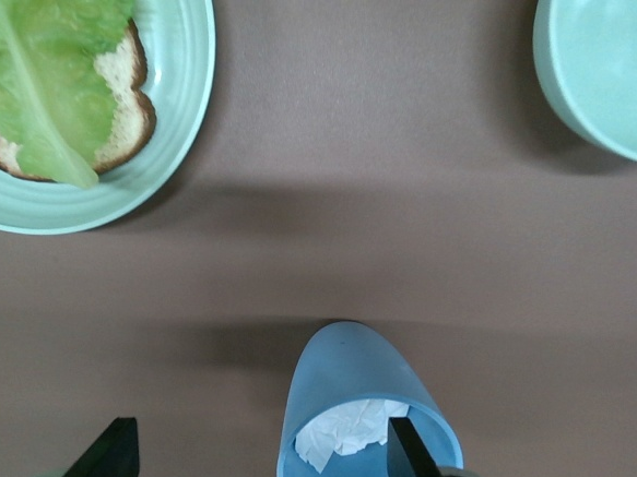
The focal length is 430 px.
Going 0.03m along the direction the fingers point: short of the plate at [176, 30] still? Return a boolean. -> True
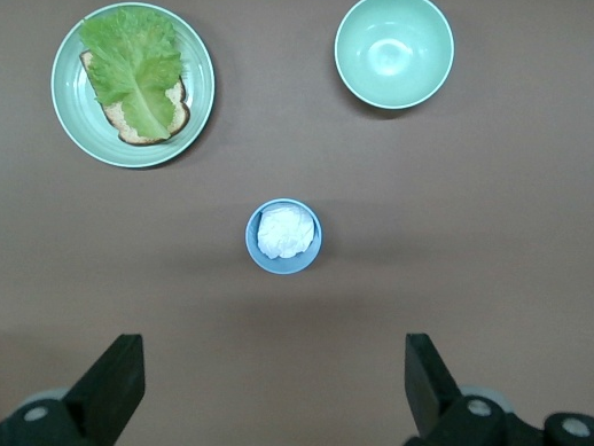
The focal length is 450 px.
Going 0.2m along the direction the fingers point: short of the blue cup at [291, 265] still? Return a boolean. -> True
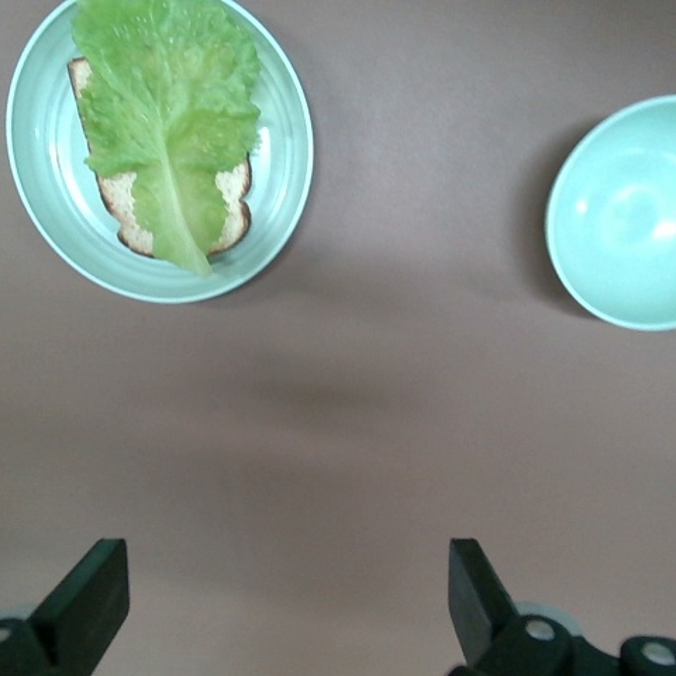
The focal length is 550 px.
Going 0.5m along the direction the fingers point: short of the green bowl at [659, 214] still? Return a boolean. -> False
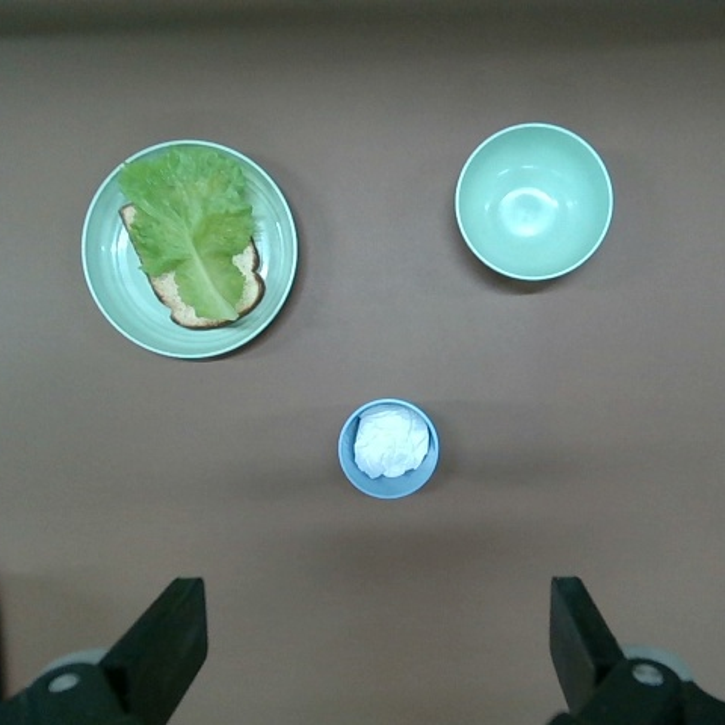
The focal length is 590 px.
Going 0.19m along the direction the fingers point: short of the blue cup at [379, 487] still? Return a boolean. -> True
